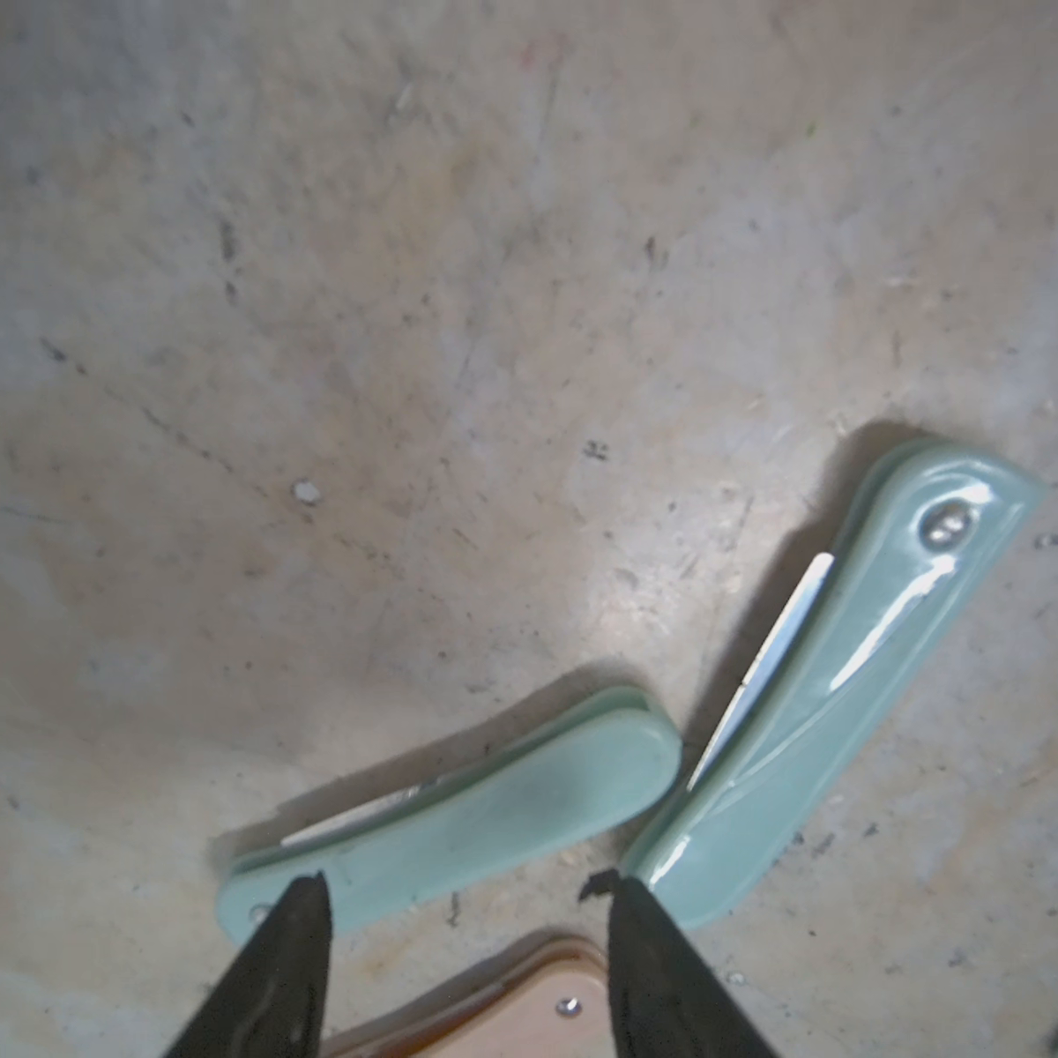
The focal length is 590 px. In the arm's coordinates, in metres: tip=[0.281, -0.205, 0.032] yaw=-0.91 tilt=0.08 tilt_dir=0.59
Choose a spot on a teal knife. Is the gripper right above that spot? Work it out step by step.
Teal knife: at (463, 825)
Where the gripper would land: (448, 796)
Gap right in the image ≈ 0.003 m
Gap up in the image ≈ -0.006 m
Image right, in the arm's axes = (cos(yaw), sin(yaw)) = (cos(-0.91), sin(-0.91)) = (0.614, -0.790)
Image up, in the arm's axes = (-sin(yaw), cos(yaw)) = (0.790, 0.614)
Move = gap right · image right + gap up · image up = 0.003 · (0.614, -0.790) + (-0.006) · (0.790, 0.614) = (-0.003, -0.006) m
Goal = tip + move = (0.281, -0.205) + (-0.003, -0.006) = (0.278, -0.211) m
Length of the move = √((-0.003)² + (-0.006)²) = 0.007 m
Lined up (within 0.02 m)? 0.007 < 0.02, so yes
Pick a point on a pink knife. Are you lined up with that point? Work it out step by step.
Pink knife: at (507, 1008)
Where the gripper would land: (448, 796)
Gap right in the image ≈ 0.012 m
Gap up in the image ≈ -0.053 m
Image right, in the arm's axes = (cos(yaw), sin(yaw)) = (cos(-0.91), sin(-0.91)) = (0.614, -0.790)
Image up, in the arm's axes = (-sin(yaw), cos(yaw)) = (0.790, 0.614)
Move = gap right · image right + gap up · image up = 0.012 · (0.614, -0.790) + (-0.053) · (0.790, 0.614) = (-0.035, -0.042) m
Goal = tip + move = (0.281, -0.205) + (-0.035, -0.042) = (0.246, -0.247) m
Length of the move = √((-0.035)² + (-0.042)²) = 0.055 m
Lined up (within 0.02 m)? 0.055 ≥ 0.02, so no
